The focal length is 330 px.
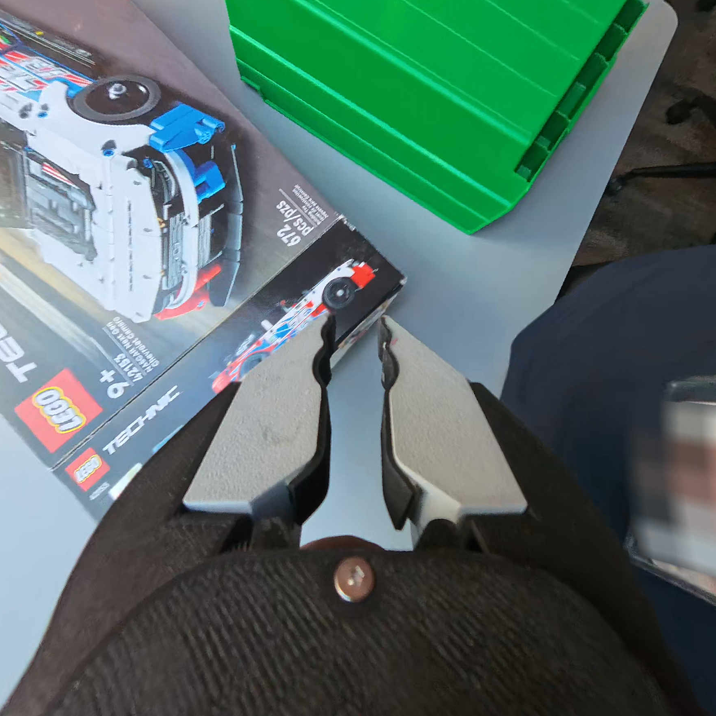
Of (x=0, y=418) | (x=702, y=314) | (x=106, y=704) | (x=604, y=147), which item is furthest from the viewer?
(x=604, y=147)

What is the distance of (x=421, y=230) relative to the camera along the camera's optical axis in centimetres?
31.5

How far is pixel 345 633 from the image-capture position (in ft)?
0.149

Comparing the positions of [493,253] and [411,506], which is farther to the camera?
[493,253]

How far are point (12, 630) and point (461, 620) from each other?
16.25 inches

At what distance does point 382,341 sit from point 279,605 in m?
0.088

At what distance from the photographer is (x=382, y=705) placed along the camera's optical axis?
0.040 meters

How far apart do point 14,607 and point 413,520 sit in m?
0.390

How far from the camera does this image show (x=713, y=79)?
48.04 inches

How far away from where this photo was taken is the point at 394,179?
1.018 feet

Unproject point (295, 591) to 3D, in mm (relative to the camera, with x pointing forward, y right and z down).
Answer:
(49, -9, 34)

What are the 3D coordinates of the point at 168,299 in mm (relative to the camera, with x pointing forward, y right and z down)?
(231, -134, -42)

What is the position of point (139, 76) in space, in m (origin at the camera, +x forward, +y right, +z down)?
(0.246, -0.167, -0.216)

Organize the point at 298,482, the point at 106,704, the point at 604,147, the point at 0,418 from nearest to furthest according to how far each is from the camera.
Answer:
the point at 106,704, the point at 298,482, the point at 0,418, the point at 604,147

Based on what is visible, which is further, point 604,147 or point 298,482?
point 604,147

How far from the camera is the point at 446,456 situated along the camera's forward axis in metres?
0.074

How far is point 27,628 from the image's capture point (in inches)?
10.74

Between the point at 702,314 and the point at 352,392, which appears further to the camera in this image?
the point at 352,392

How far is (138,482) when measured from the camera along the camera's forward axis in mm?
69

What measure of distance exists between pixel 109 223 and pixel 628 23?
447mm

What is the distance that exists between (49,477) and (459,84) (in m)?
0.444

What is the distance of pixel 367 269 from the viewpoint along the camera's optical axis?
235 millimetres

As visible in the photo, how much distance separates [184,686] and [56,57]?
398mm
